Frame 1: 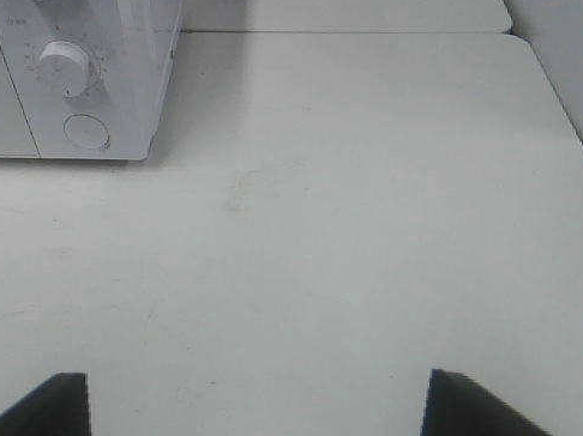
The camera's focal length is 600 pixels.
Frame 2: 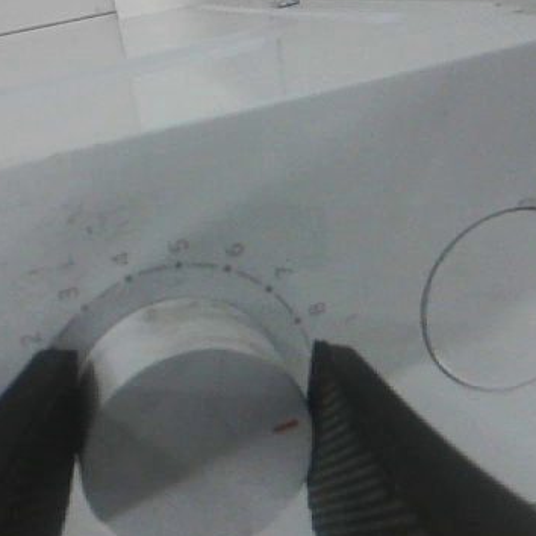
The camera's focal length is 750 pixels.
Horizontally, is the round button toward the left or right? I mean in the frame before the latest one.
left
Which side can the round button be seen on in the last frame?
right
